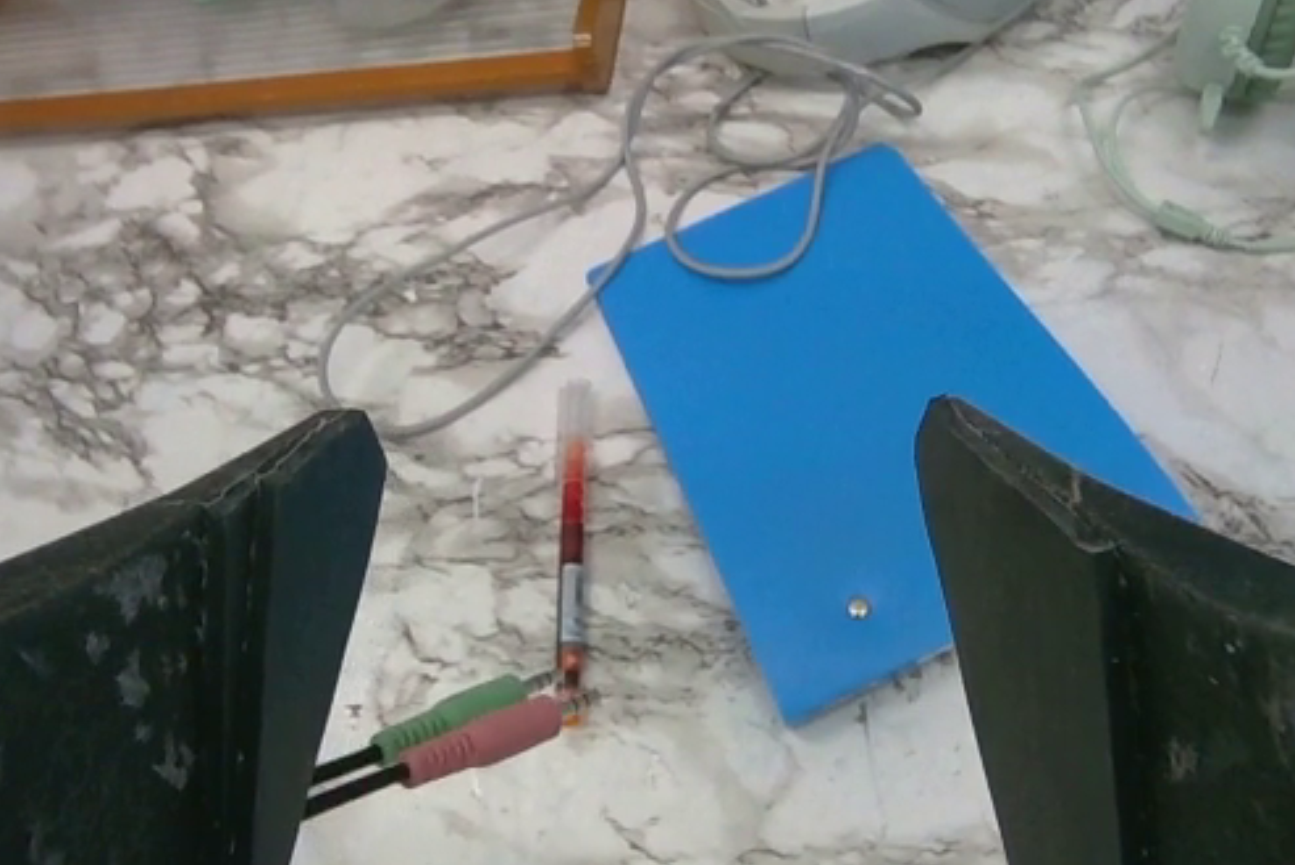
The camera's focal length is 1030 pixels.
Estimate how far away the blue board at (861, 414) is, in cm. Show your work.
Physical size: about 16.0 cm
Edges: (688, 501), (1043, 324)
Size in pixels = sqrt((1043 - 688)^2 + (501 - 324)^2) = 397 px
Depth = focal length * physical size / size in pixels = 1030 * 16.0 / 397 = 41.5 cm
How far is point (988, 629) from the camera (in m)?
0.113
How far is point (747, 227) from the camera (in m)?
0.487
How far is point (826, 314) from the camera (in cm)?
44.6
